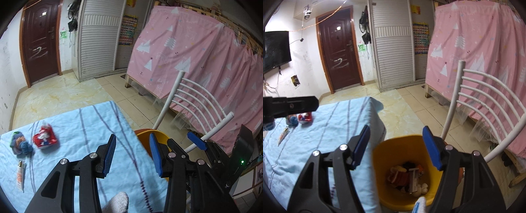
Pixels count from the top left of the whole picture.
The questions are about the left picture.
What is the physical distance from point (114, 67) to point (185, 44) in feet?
4.75

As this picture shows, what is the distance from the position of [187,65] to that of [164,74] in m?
0.32

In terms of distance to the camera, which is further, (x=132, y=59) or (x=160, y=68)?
(x=132, y=59)

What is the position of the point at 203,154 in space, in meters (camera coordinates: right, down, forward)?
(1.029, 0.613, 1.092)

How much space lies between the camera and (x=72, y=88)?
1.47 m

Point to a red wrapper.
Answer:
(45, 137)

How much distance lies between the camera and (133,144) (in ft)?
0.74

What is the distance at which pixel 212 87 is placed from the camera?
829mm

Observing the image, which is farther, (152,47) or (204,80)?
(152,47)

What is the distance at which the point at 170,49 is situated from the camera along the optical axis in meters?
0.99

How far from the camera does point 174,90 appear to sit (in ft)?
1.66

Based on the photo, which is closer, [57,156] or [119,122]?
[57,156]

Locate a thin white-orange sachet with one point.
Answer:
(20, 175)

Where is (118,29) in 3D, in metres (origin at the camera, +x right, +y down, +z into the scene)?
(-0.238, -1.476, 1.343)

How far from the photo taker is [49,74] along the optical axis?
1.55 meters

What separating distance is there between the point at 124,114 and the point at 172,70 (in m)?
0.82

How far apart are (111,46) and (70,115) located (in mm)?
1785

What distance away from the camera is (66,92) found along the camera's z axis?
138.8cm

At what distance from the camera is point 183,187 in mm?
43

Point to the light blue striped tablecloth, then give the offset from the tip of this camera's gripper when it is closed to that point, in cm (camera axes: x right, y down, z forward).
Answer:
[92, 124], offset (-10.0, -0.2, 10.9)

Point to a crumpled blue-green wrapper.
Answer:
[20,145]
